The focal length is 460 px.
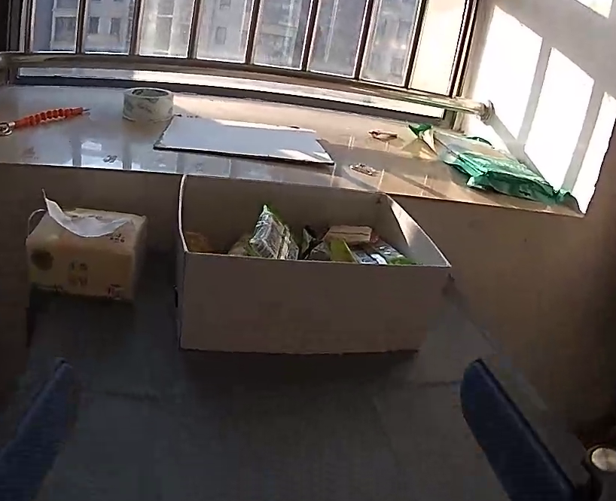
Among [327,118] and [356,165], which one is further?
[327,118]

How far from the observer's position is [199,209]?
60.7 cm

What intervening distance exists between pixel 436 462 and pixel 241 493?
0.185 metres

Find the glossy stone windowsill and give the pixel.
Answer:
[42,150]

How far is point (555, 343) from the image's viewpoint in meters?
0.944

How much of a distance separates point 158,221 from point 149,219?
0.013 metres

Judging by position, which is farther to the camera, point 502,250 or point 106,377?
point 502,250

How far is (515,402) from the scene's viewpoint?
9.3 centimetres

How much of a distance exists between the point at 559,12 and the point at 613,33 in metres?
0.175

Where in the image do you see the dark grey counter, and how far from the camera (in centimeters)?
(253, 496), 33.3 centimeters

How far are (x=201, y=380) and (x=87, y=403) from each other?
0.115 meters

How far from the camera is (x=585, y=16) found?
2.407ft

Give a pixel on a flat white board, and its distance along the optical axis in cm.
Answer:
[245, 142], 74.1 cm

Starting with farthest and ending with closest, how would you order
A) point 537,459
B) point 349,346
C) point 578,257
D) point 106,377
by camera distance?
point 578,257, point 349,346, point 106,377, point 537,459

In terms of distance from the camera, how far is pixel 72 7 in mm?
819

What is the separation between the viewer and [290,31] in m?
0.943

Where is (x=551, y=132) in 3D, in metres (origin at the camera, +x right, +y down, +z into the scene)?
(0.526, -0.243, 0.871)

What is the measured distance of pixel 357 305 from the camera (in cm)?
48.6

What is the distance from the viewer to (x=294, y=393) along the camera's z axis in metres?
0.448

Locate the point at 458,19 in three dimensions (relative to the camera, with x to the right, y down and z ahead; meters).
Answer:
(0.401, -0.590, 1.052)
